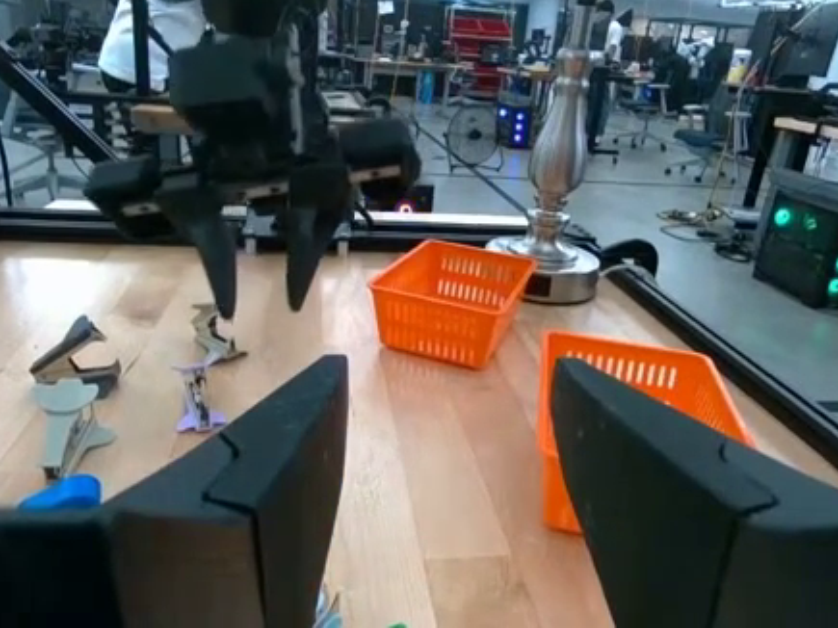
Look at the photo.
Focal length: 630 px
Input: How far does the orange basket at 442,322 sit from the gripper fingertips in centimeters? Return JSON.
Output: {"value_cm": 38.5}
